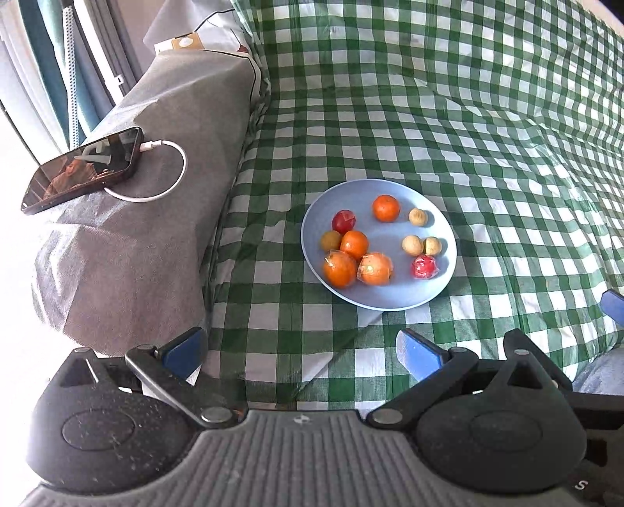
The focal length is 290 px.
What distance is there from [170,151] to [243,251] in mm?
154

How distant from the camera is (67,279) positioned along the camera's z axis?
0.179m

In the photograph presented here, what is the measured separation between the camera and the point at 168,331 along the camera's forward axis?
0.236 m

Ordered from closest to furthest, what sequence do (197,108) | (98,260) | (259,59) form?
(98,260) < (197,108) < (259,59)

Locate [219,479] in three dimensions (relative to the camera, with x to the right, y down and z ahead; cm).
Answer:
(-1.5, 3.9, 3.9)

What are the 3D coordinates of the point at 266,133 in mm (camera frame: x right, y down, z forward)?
(-69, -232, 498)

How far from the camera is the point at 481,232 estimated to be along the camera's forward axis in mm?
370

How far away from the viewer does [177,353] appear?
102 mm

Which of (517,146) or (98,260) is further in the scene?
(517,146)

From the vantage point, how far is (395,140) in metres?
0.473

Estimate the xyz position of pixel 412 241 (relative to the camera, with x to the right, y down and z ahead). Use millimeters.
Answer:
(132, -22, 337)

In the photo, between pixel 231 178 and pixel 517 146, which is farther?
pixel 517 146

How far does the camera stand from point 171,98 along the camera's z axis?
0.299 metres

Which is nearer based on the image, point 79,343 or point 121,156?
point 79,343

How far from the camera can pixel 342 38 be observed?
1.569ft

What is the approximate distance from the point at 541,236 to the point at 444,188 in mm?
193

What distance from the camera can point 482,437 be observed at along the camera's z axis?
45 millimetres

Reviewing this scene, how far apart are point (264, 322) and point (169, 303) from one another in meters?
0.110

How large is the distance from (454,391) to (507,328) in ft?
1.015

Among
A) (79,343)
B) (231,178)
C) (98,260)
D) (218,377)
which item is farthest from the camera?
(231,178)

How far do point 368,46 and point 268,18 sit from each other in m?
0.222

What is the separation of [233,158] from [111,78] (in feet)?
1.679

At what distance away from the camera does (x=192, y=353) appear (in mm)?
116
